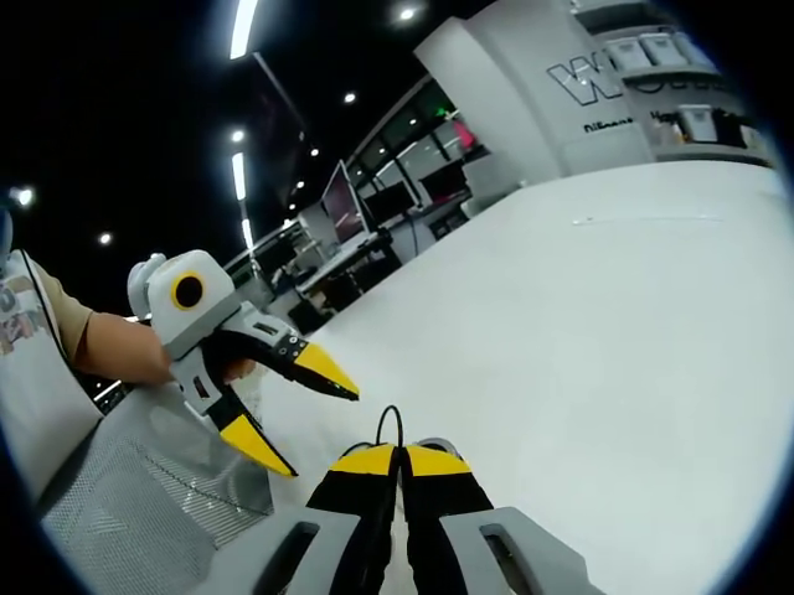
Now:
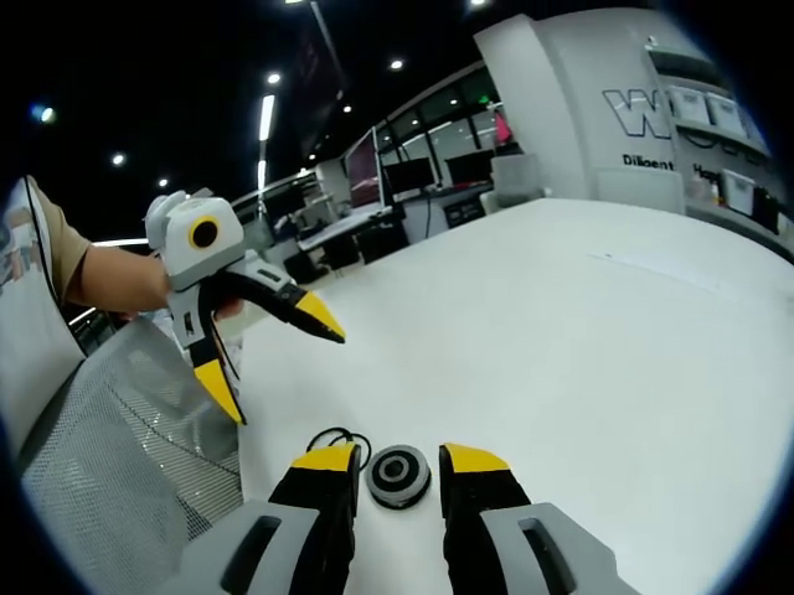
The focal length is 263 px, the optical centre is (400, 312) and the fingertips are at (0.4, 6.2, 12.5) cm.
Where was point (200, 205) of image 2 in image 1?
[178, 261]
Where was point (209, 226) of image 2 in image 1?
[191, 282]
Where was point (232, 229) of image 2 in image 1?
[219, 282]
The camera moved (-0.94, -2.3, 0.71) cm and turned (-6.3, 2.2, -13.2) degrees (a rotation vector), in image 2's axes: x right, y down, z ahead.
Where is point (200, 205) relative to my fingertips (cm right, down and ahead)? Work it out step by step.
Same point in image 1: (178, 261)
Lens distortion: noticeable, but triangulation still works here
Without the rotation = (178, 261) rotated by (6.3, -2.2, 13.2) degrees = (173, 173)
Parallax in y = 173 - 205 = -32 px
Pixels from centre = 173 - 312 = -139 px
Depth = (focal length * move down - pixels from centre * move ahead) / parallax = (263 * (-2.3) - (-139) * 0.71) / (-32) = (-604.9 - (-98.69)) / (-32) = -506.21 / (-32) = 15.8 cm
Right of the camera: about -16.8 cm
Down from the camera: about -9.0 cm
Offset = (right, down, depth) - fingertips = (-16.8, -9.0, 15.8) - (0.4, 6.2, 12.5) = (-17.2, -15.2, 3.3) cm
Is that point where the fingertips would close? no
